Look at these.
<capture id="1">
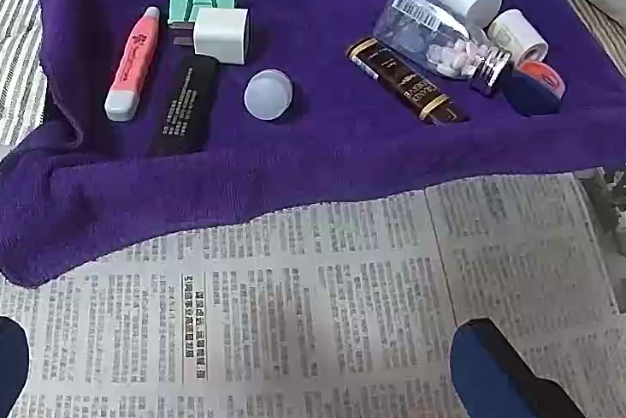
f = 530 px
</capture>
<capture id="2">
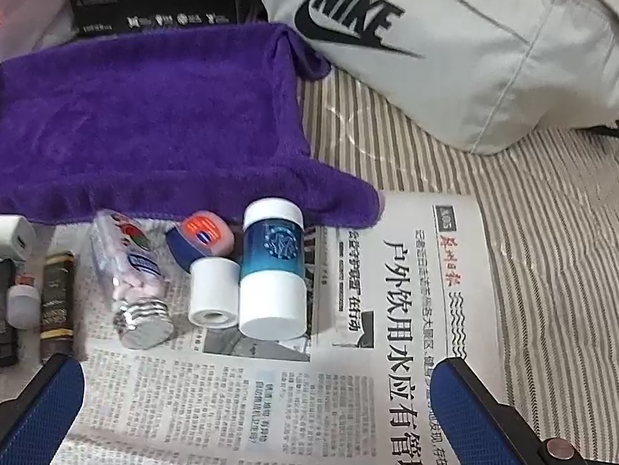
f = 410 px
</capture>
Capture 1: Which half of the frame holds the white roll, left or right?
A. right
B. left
A

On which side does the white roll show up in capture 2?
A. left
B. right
A

